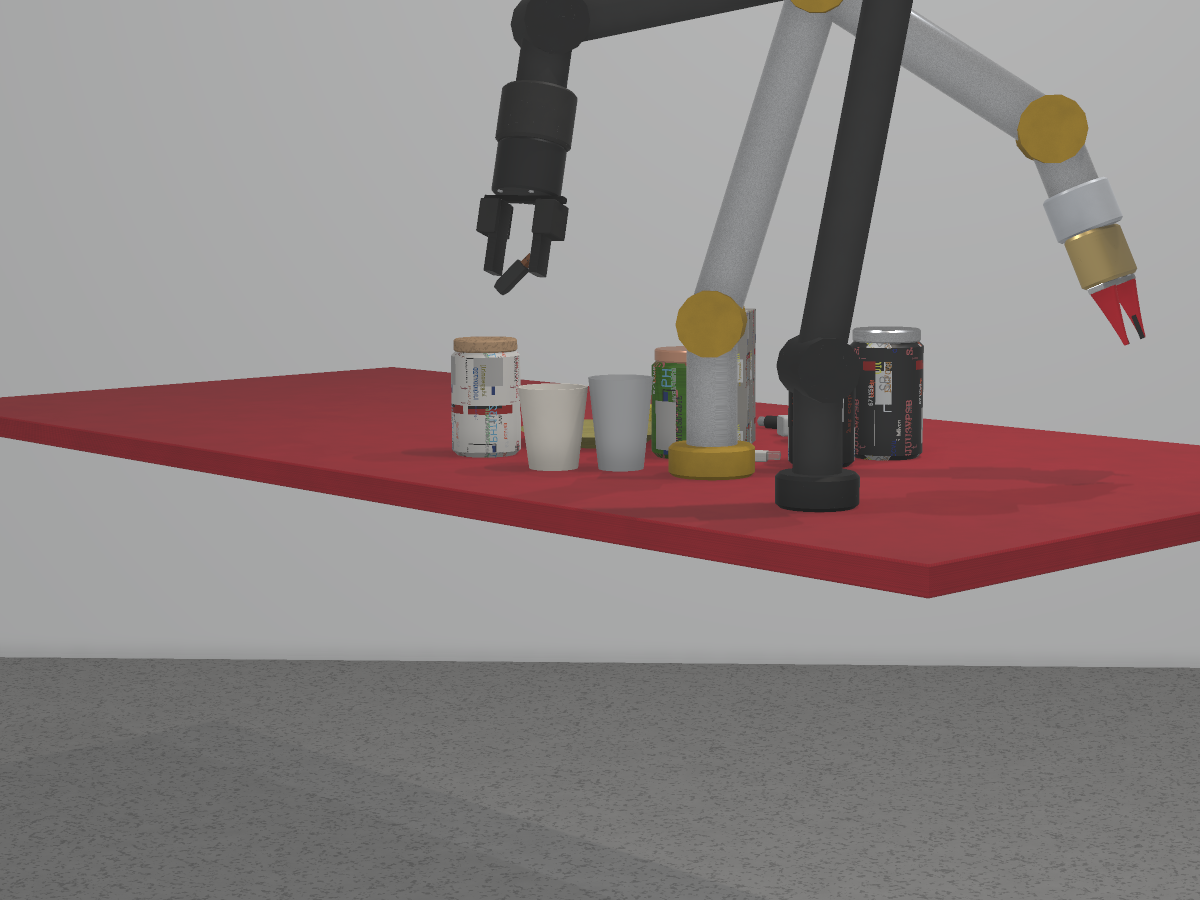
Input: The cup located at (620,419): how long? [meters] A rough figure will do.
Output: Roughly 0.1 m.
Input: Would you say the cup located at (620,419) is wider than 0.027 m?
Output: Yes.
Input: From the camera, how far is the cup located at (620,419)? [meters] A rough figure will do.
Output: Roughly 2.4 m.
